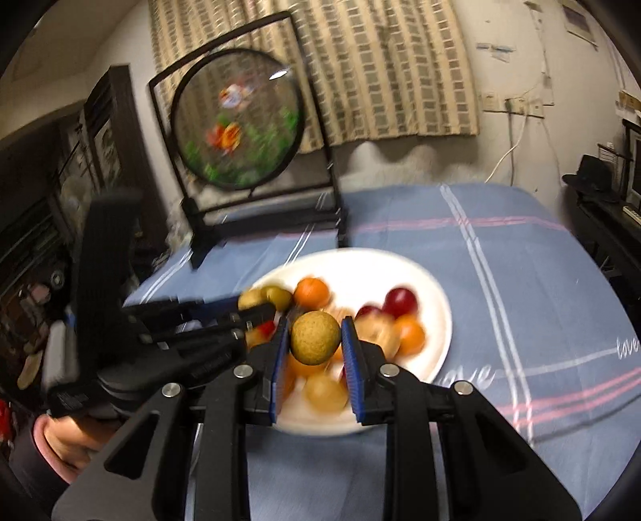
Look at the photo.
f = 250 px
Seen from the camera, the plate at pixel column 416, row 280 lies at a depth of 279 mm.
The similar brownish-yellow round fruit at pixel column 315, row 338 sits 109 mm from the camera.
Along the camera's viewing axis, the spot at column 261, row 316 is 178 mm out.
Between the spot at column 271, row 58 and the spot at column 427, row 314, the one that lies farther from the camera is the spot at column 271, row 58.
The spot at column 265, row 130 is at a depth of 397 mm.
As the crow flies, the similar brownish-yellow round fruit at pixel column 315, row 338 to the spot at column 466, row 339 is 191 mm.
